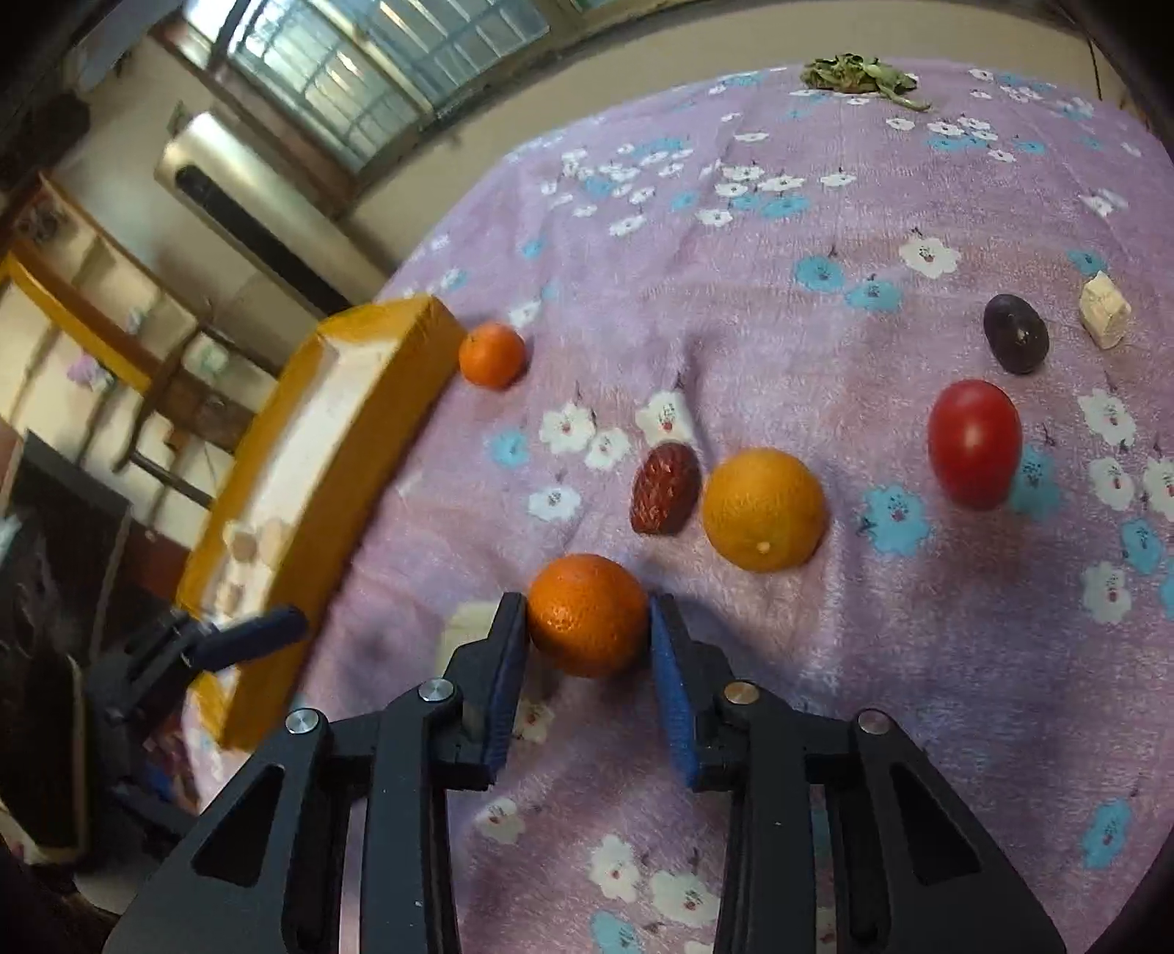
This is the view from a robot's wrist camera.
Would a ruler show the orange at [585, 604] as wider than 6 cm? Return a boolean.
false
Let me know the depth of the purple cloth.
18 cm
